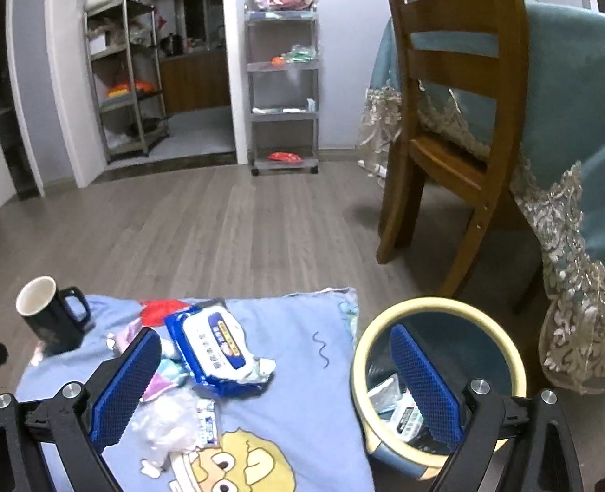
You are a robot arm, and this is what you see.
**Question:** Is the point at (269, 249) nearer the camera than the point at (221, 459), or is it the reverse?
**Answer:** The point at (221, 459).

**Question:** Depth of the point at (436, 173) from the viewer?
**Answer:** 0.549 m.

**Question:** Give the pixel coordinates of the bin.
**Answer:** (438, 313)

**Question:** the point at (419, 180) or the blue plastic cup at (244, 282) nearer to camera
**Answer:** No blue plastic cup in view.

